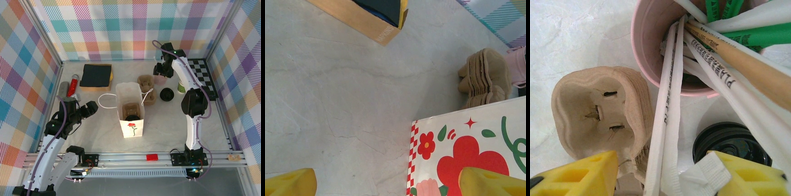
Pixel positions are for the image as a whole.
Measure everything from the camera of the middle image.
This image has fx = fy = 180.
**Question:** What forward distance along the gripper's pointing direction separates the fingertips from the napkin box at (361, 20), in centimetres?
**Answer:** 26.7 centimetres ahead.

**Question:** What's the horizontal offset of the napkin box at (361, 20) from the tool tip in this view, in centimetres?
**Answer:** Just about 4.1 centimetres left.

